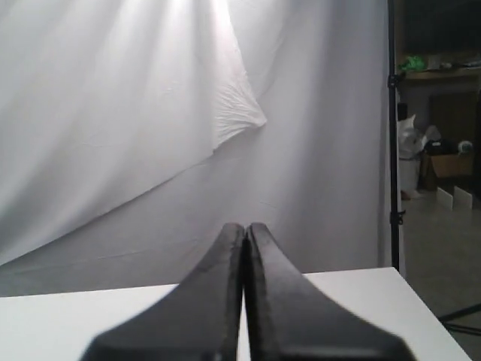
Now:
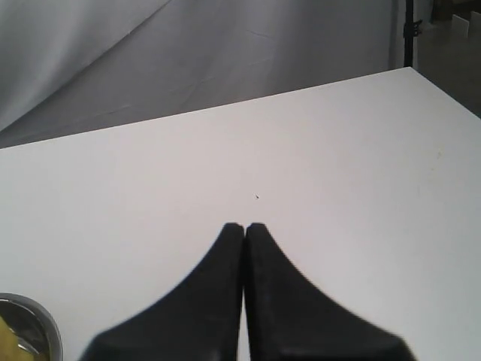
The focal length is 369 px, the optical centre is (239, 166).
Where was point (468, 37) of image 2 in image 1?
[453, 211]
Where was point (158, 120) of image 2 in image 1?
[164, 289]
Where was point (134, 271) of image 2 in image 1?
out of view
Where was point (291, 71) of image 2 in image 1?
[288, 237]
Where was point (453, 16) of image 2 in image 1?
[438, 188]
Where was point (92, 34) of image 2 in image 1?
[117, 188]
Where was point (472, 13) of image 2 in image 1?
[455, 188]
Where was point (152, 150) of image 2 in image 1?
hidden
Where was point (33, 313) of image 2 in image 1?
out of view
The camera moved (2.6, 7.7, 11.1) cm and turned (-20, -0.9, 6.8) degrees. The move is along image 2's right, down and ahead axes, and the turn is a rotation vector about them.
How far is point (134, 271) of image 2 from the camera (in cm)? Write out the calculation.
Same point in image 1: out of view, so can't triangulate
Estimated depth ≈ 38.8 cm
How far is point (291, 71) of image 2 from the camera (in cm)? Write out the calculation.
Same point in image 1: (288, 237)
Lens distortion: small
Corrected for the turn = (288, 237) rotated by (20, 0.9, -6.8) degrees = (294, 100)
Parallax in y = 100 - 71 = 29 px
Pixels from centre = 100 - 166 = -66 px
Depth = (focal length · move down - pixels from centre · move ahead) / parallax = (369 · 7.7 - (-66) · 11.1) / 29 = (2841.3 - (-732.6)) / 29 = 3573.9 / 29 = 123.2 cm
